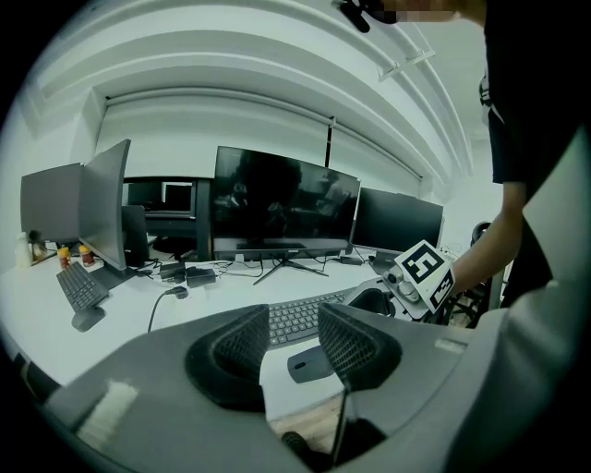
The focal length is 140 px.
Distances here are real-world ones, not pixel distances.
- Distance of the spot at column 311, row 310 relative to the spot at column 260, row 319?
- That's roughly 33.1 cm.
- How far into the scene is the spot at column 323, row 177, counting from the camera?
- Around 54.4 cm.
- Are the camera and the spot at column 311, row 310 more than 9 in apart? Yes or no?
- yes
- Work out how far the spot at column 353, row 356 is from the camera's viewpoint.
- That's 5.0 cm.
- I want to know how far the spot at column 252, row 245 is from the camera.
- Close to 50.4 cm.
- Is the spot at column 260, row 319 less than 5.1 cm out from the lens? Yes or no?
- no
